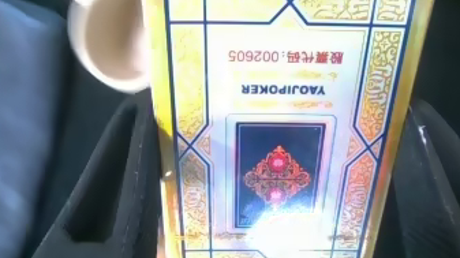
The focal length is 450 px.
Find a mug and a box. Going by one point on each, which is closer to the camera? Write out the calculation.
Mug: at (105, 22), depth ≈ 21.9 cm
Box: at (285, 22), depth ≈ 10.3 cm
Depths: 10.3 < 21.9
Closer to the camera: box
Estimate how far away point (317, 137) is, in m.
0.120
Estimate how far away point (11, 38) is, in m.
0.258
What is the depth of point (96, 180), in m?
0.101
